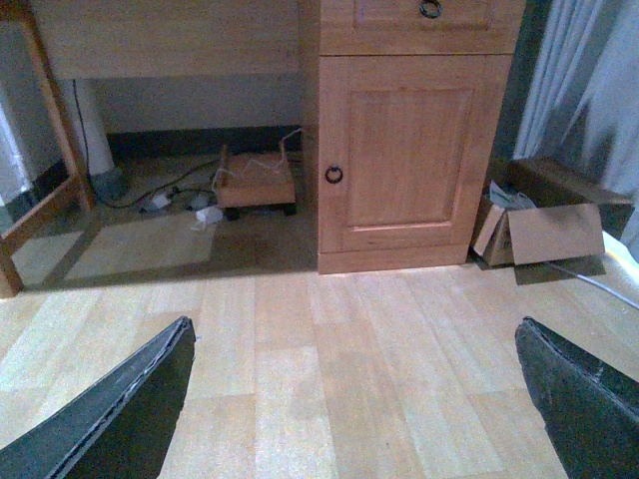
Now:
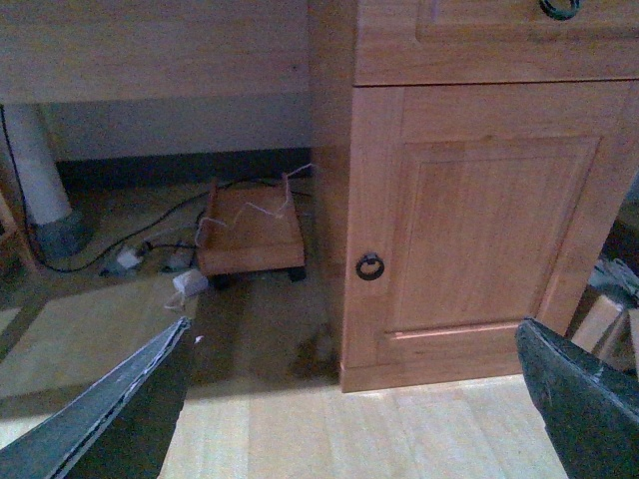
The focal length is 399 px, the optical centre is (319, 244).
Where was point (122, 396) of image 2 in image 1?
on the gripper
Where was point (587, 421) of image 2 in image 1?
on the gripper
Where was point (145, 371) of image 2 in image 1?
on the gripper
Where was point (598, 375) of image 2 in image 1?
on the gripper
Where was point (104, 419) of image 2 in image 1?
on the gripper
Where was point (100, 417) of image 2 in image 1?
on the gripper
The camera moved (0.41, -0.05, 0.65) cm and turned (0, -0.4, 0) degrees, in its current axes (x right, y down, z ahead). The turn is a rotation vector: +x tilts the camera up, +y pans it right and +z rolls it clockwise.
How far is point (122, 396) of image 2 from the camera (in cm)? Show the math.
In image 1: it moves with the camera, so can't triangulate
Depth by eye: about 7.1 cm
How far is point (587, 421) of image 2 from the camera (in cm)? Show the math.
In image 1: it moves with the camera, so can't triangulate
Depth by eye: about 7.8 cm
